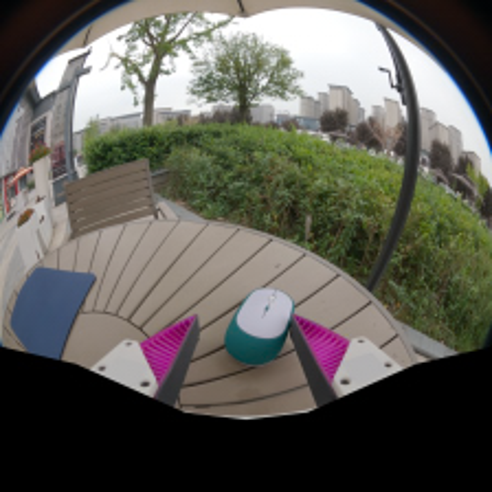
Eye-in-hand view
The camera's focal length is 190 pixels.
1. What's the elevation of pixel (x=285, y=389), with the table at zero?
0 mm
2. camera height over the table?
189 mm
